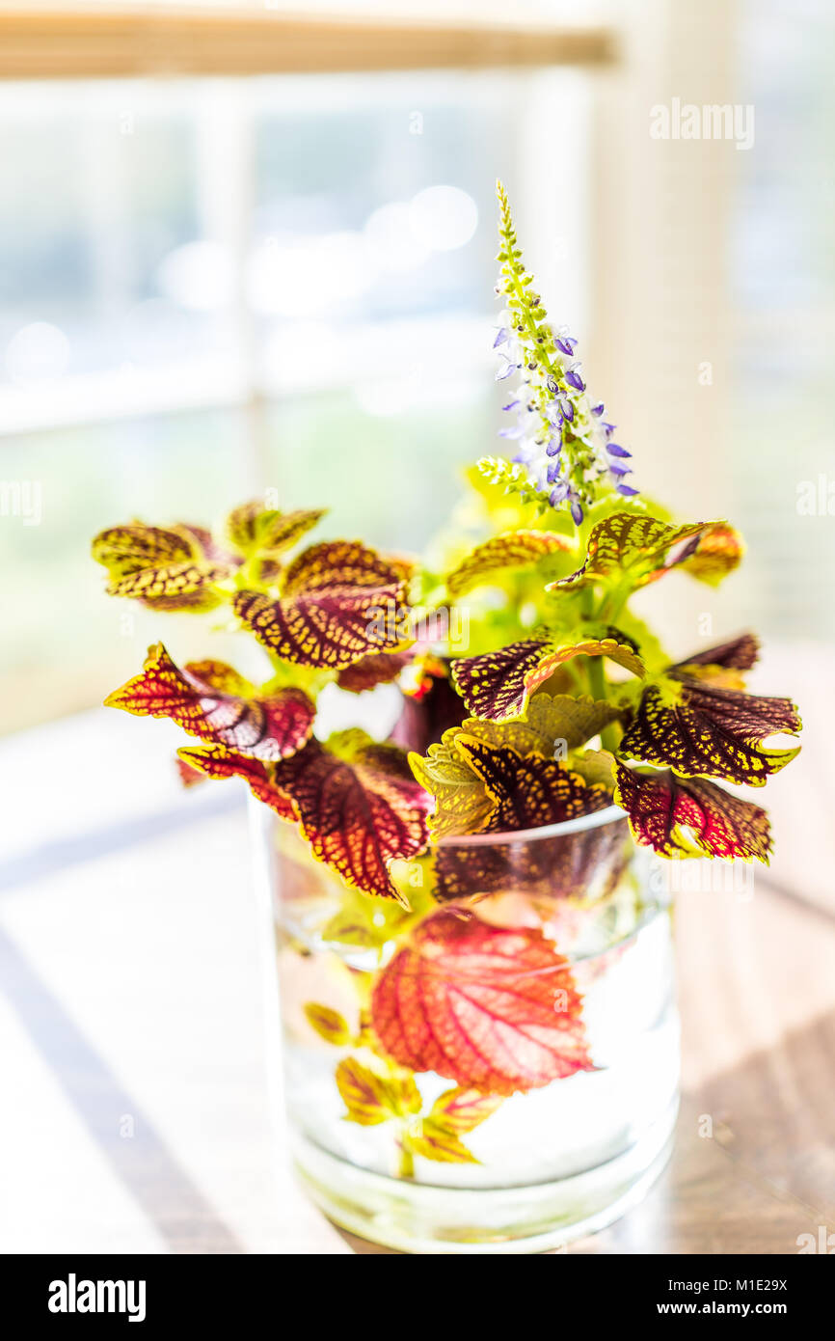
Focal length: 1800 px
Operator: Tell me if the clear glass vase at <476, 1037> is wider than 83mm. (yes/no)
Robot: yes
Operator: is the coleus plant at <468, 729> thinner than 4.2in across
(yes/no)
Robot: no
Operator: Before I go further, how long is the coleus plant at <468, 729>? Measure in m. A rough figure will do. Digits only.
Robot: 0.28
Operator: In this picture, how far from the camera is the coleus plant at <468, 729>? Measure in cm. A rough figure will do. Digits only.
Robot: 49
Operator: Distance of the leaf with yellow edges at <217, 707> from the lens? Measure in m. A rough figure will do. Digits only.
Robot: 0.51
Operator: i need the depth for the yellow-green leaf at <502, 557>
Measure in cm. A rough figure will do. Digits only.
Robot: 53
